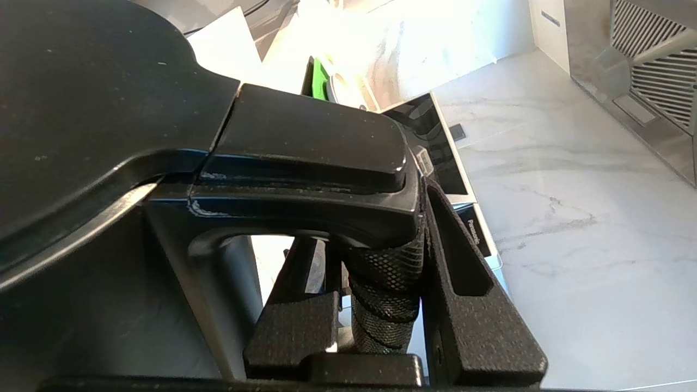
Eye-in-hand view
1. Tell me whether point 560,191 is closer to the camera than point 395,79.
Yes.
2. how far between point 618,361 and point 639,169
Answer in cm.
44.5 centimeters.
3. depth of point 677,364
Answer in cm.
58.9 centimeters.
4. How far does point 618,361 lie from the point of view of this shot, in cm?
63.1 centimeters.
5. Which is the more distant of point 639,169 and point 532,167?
Point 532,167.
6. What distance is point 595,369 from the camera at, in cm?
64.2 centimeters.
